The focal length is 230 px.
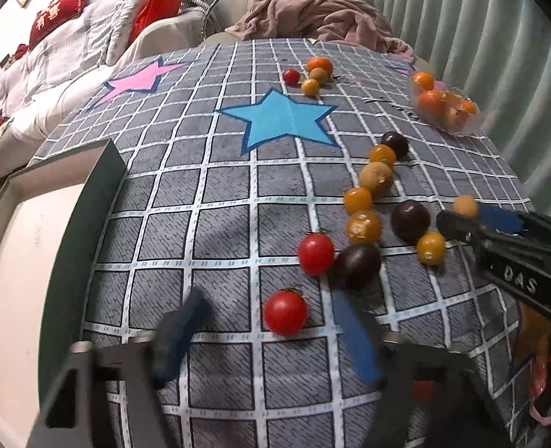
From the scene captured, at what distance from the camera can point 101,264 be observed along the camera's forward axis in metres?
0.125

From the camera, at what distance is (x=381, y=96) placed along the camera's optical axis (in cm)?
27.0

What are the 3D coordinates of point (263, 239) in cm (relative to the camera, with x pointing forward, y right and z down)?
(14.0, -0.7, 0.9)

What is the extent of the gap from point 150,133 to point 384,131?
0.808 ft

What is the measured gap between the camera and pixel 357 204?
14.1 cm

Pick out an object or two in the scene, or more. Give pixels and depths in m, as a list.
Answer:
- green-rimmed white tray (90, 217): 0.121 m
- dark plum-like fruit (359, 265): 0.112 m
- red cherry tomato (286, 312): 0.100 m

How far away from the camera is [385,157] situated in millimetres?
164

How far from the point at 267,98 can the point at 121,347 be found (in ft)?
0.873

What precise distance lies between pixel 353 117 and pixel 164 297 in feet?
0.797

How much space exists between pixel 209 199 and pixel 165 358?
0.112m

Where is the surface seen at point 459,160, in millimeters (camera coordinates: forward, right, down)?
(203, 218, -77)

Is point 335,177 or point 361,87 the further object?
point 361,87

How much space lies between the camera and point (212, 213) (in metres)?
0.149

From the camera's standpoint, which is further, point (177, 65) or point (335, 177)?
point (177, 65)

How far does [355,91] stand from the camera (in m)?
0.266

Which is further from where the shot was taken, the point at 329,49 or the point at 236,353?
the point at 329,49

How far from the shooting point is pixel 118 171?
0.531ft

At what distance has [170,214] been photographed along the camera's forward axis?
0.148 m
